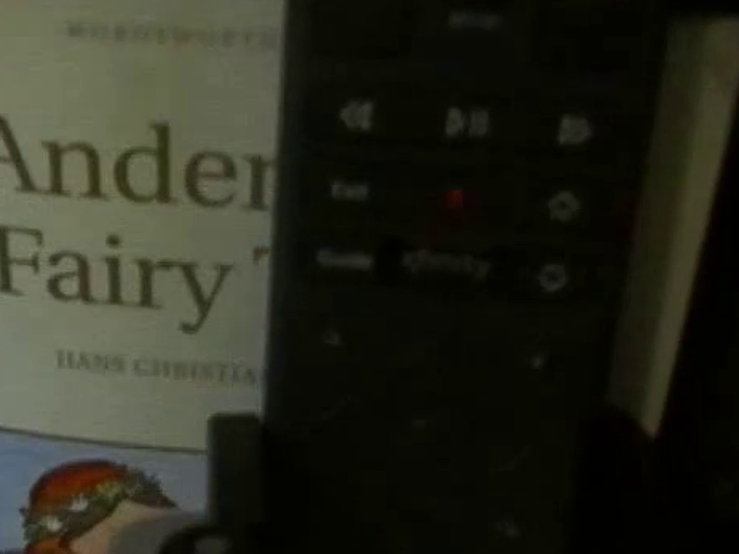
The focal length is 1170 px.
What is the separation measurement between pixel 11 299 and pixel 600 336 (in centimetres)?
8.8

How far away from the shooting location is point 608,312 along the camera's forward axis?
0.150 m

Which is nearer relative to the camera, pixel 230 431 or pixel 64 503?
pixel 230 431

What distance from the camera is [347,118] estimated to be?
0.143 meters

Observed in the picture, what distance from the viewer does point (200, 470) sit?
0.587 feet

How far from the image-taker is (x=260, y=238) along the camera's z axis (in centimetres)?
16.3

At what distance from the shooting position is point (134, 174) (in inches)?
6.45

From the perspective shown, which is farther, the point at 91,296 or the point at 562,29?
the point at 91,296

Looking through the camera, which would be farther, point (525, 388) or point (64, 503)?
point (64, 503)

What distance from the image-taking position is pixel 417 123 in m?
0.144

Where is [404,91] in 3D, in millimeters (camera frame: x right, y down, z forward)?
(4, -22, 143)

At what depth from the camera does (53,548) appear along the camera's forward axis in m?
0.192

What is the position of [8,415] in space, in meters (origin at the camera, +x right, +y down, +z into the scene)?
(-0.059, 0.023, 0.185)

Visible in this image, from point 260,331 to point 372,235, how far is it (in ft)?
0.094

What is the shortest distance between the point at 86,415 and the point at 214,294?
0.032 meters

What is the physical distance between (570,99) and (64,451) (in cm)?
9.7

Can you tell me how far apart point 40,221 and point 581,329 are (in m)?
0.079

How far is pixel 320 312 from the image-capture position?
15.0cm

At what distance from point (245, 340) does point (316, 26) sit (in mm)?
50

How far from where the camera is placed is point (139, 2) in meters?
0.154

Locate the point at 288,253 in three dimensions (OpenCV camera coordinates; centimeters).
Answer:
(-1.0, -0.3, 14.9)
